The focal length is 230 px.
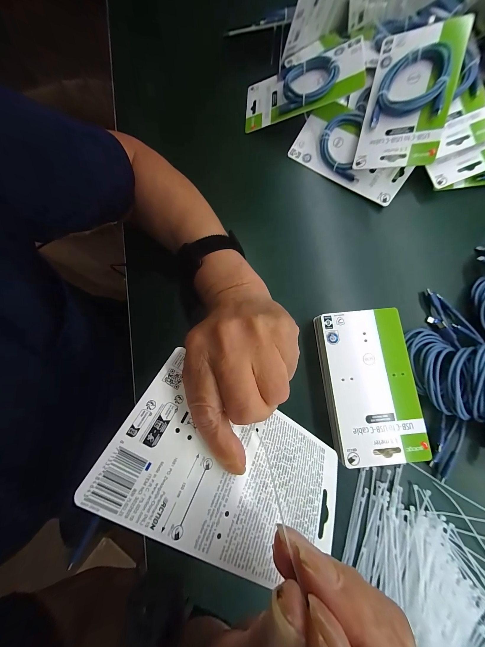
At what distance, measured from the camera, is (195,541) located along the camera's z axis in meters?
0.128

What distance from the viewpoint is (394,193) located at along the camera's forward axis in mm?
347

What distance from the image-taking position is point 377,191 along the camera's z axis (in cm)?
34.9

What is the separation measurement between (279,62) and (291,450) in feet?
1.976

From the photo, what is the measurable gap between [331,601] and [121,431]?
0.117 meters

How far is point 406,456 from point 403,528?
0.085m

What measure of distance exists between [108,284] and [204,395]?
729 millimetres

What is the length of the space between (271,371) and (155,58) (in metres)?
0.501

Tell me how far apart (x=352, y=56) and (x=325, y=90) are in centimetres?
6.4

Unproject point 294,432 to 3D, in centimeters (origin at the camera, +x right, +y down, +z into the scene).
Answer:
(4.3, 9.1, 19.1)

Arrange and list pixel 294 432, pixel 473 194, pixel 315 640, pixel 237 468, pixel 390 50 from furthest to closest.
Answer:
pixel 473 194
pixel 390 50
pixel 294 432
pixel 237 468
pixel 315 640

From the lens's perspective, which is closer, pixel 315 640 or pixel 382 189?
pixel 315 640

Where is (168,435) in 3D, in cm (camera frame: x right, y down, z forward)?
(-4.5, 6.8, 13.9)

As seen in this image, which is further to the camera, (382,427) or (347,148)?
(347,148)

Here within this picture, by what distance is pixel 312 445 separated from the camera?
0.651 ft

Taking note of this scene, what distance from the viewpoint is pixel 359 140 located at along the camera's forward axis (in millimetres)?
342

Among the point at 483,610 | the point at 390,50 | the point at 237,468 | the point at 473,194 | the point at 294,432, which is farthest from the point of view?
the point at 473,194

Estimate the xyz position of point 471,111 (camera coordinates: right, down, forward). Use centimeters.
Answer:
(32.3, -29.9, 32.3)

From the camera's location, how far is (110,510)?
11.5 centimetres

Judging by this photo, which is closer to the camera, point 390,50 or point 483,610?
point 483,610

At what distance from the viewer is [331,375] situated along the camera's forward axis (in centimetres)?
28.3

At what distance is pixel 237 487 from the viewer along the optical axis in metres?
0.149

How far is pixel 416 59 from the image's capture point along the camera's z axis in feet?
0.997
